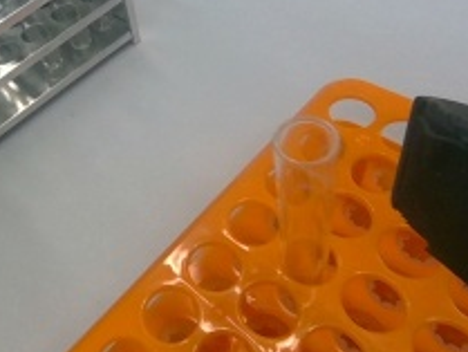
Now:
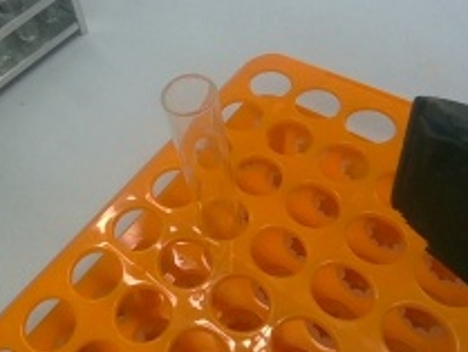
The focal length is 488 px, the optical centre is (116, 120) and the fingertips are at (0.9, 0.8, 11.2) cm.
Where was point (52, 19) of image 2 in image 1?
[105, 27]
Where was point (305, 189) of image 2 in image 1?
[397, 232]
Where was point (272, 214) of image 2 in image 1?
[363, 260]
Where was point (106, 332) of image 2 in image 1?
out of view
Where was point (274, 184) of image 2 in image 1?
[358, 224]
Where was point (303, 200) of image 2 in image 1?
[395, 245]
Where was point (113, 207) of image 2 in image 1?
[186, 240]
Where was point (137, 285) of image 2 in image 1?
[216, 332]
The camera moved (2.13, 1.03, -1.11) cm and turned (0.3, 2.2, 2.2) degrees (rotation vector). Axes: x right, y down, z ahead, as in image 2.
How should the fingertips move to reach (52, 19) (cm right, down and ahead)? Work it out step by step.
Match in image 1: (105, 27)
Lens distortion: small
With the camera's turn undone = (105, 27) rotated by (-0.3, -2.2, -2.2) degrees = (83, 30)
Disparity in x = 83 - 52 = 31 px
Pixels from centre = 83 - 116 = -33 px
Depth = (focal length * move right - pixels from centre * move ahead) / disparity = (488 * 2.13 - (-33) * (-1.11)) / 31 = (1039.44 - 36.63) / 31 = 1002.81 / 31 = 32.3 cm
Right of the camera = (x - centre x) * depth / focal length = (52 - 116) * 32.3 / 488 = -4.2 cm
Down from the camera = (y - centre y) * depth / focal length = (19 - 120) * 32.3 / 488 = -6.7 cm
From the fingertips = (right, down, depth) - fingertips = (-4.2, -6.7, 32.3) - (0.9, 0.8, 11.2) = (-5.1, -7.5, 21.1) cm
If I closed now, would that point be between the fingertips? no
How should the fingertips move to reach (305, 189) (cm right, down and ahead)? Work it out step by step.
Match in image 1: (397, 232)
Lens distortion: small
With the camera's turn undone = (397, 232) rotated by (-0.3, -2.2, -2.2) degrees = (377, 222)
Disparity in x = 377 - 305 = 72 px
Pixels from centre = 377 - 116 = 261 px
Depth = (focal length * move right - pixels from centre * move ahead) / disparity = (488 * 2.13 - 261 * (-1.11)) / 72 = (1039.44 - (-289.71)) / 72 = 1329.15 / 72 = 18.5 cm
Right of the camera = (x - centre x) * depth / focal length = (305 - 116) * 18.5 / 488 = 7.2 cm
Down from the camera = (y - centre y) * depth / focal length = (189 - 120) * 18.5 / 488 = 2.6 cm
From the fingertips = (right, down, depth) - fingertips = (7.2, 2.6, 18.5) - (0.9, 0.8, 11.2) = (6.3, 1.8, 7.3) cm
If I closed now, would that point be between the fingertips? no
